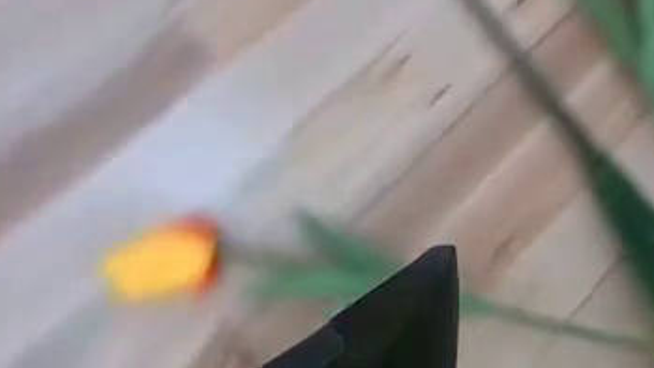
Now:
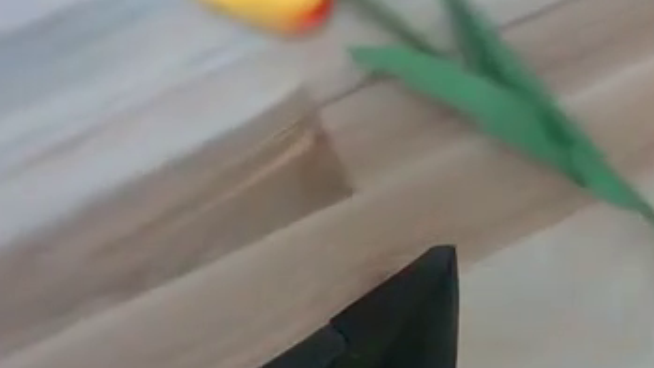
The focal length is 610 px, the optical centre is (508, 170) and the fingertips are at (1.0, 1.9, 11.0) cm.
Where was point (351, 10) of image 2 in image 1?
[237, 259]
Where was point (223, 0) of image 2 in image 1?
[145, 293]
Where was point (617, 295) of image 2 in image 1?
out of view
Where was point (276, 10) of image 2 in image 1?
[182, 283]
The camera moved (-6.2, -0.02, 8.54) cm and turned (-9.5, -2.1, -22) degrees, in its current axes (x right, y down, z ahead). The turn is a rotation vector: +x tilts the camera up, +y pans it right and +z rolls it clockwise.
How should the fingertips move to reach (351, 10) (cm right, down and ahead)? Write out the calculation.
Match in image 1: (237, 259)
Lens distortion: small
Without the rotation = (237, 259) rotated by (9.5, 2.1, 22) degrees = (268, 57)
Parallax in x = 268 - 351 = -83 px
Pixels from centre = 268 - 508 = -240 px
Depth = (focal length × move right - pixels from centre × move ahead) / parallax = (610 × (-6.2) - (-240) × 8.54) / (-83) = (-3782 - (-2049.6)) / (-83) = -1732.4 / (-83) = 20.9 cm
Right of the camera = (x - centre x) × depth / focal length = (351 - 508) × 20.9 / 610 = -5.4 cm
Down from the camera = (y - centre y) × depth / focal length = (10 - 170) × 20.9 / 610 = -5.5 cm
Offset = (right, down, depth) - fingertips = (-5.4, -5.5, 20.9) - (1.0, 1.9, 11.0) = (-6.4, -7.4, 9.9) cm
Is that point where the fingertips would close? no
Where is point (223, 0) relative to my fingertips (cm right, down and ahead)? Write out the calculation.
Match in image 1: (145, 293)
Lens distortion: small
Without the rotation = (145, 293) rotated by (9.5, 2.1, 22) degrees = (174, 55)
Parallax in y = 55 - 0 = 55 px
Pixels from centre = 55 - 170 = -115 px
Depth = (focal length × move down - pixels from centre × move ahead) / parallax = (610 × (-0.02) - (-115) × 8.54) / 55 = (-12.2 - (-982.1)) / 55 = 969.9 / 55 = 17.6 cm
Right of the camera = (x - centre x) × depth / focal length = (223 - 508) × 17.6 / 610 = -8.2 cm
Down from the camera = (y - centre y) × depth / focal length = (0 - 170) × 17.6 / 610 = -4.9 cm
Offset = (right, down, depth) - fingertips = (-8.2, -4.9, 17.6) - (1.0, 1.9, 11.0) = (-9.2, -6.8, 6.6) cm
Is that point where the fingertips would close? no
